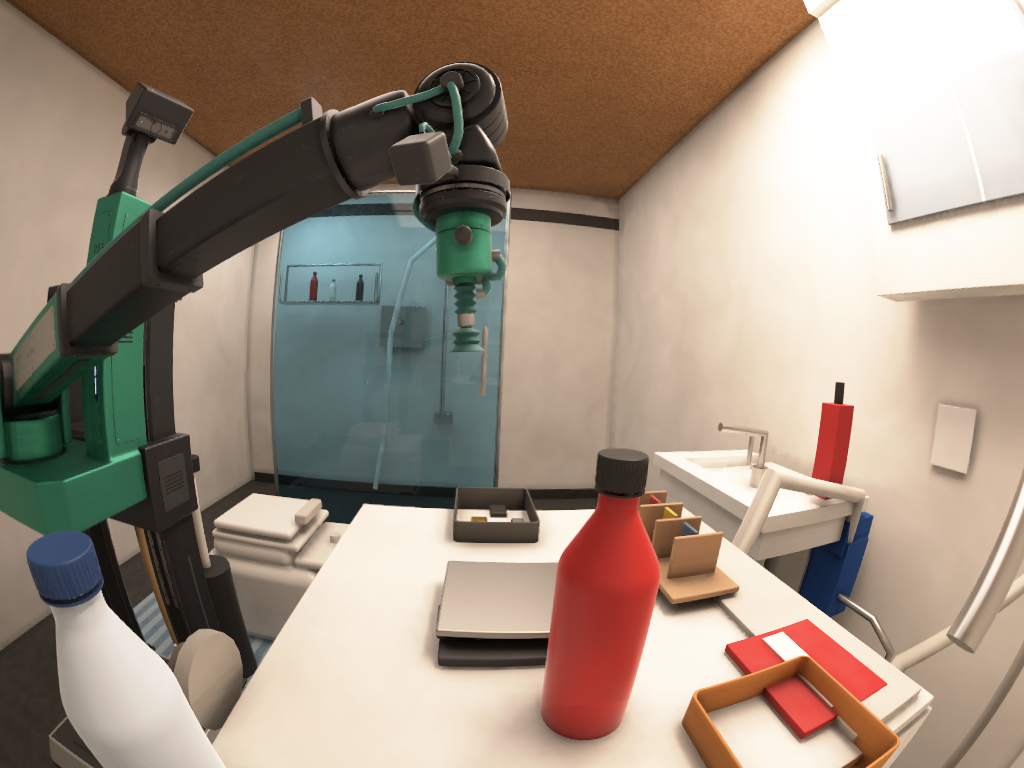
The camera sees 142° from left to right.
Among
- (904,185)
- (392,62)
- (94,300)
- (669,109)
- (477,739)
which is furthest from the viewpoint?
(669,109)

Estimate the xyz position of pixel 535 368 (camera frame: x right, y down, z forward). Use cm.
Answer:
(17.8, -11.8, 312.3)

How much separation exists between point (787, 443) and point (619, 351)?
190.9 cm

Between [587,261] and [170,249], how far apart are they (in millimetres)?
3076

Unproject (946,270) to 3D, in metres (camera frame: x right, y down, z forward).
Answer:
(0.919, -0.240, 0.495)

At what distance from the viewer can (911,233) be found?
579 mm

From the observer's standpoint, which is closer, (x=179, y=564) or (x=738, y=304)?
(x=179, y=564)

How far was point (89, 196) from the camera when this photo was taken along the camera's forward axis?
1034mm

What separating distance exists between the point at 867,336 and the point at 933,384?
277 millimetres

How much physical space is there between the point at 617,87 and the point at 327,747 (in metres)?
2.25

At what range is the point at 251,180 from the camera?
0.26m

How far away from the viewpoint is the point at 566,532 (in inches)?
24.82

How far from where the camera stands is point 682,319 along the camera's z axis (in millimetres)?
2092

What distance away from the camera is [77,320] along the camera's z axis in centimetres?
28.7

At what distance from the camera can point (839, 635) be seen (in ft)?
0.92

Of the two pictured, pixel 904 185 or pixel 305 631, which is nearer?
pixel 305 631

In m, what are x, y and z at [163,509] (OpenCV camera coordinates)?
(-0.670, 0.241, 0.566)

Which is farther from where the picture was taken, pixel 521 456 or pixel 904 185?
pixel 521 456

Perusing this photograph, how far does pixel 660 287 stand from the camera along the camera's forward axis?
236.7 centimetres

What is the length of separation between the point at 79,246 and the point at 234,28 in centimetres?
118.1

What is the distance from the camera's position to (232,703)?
0.718ft

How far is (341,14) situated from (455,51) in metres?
0.52

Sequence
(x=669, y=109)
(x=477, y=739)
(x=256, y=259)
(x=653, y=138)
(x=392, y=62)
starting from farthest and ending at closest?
(x=256, y=259)
(x=653, y=138)
(x=669, y=109)
(x=392, y=62)
(x=477, y=739)
